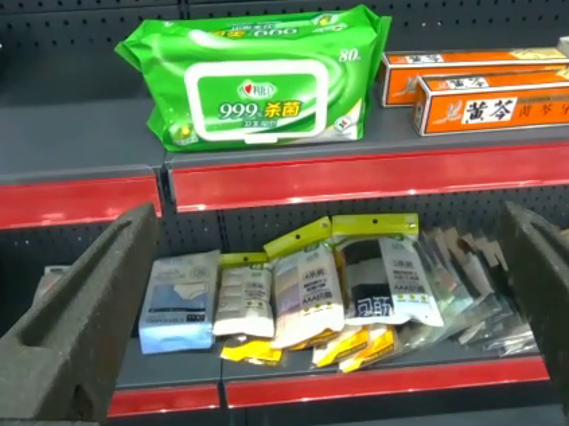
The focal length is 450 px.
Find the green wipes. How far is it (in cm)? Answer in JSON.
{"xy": [252, 77], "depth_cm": 34.8}
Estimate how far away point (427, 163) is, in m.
0.40
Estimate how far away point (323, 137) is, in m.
0.40
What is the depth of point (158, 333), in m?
0.71
